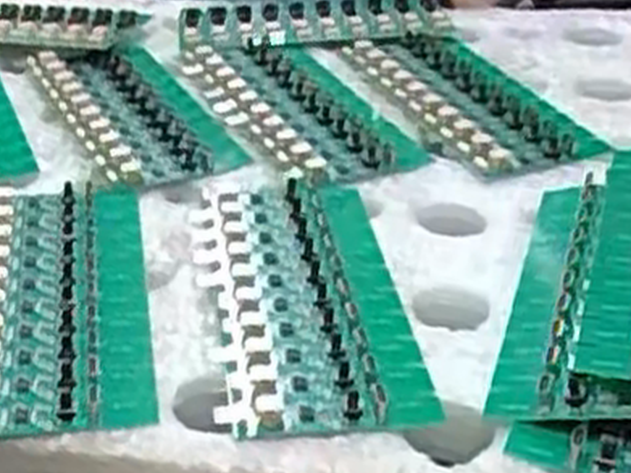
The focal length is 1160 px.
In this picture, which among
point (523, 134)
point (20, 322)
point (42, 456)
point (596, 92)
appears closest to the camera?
point (42, 456)

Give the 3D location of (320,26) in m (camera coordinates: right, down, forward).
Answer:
(0.002, -0.109, 0.600)

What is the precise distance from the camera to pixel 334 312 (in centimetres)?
38.4

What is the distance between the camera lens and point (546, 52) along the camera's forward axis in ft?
1.91

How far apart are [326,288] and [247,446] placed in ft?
0.26

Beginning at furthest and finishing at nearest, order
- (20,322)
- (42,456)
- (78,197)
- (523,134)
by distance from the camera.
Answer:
(523,134) > (78,197) > (20,322) > (42,456)

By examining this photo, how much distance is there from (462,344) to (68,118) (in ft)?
0.73

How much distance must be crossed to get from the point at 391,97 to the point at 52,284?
20.1 cm

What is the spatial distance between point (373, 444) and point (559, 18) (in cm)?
35.1

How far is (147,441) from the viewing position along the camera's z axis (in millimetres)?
336

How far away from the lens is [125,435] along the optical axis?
0.34 m

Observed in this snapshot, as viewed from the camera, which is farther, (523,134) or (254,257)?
(523,134)

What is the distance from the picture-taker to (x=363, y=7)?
62.2 centimetres

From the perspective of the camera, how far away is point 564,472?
33.4 cm

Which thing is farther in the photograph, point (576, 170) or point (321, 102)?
point (321, 102)

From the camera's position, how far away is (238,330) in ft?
1.24

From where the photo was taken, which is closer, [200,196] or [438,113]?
[200,196]

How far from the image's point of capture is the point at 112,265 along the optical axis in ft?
1.34

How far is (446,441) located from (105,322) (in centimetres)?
11.8

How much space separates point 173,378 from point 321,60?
0.26 m

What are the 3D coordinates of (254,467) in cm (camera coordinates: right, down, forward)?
(-1.8, 6.6, 33.1)

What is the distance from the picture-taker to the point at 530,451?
33.9cm

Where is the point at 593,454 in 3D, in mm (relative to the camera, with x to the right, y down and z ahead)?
(77, 61, 336)
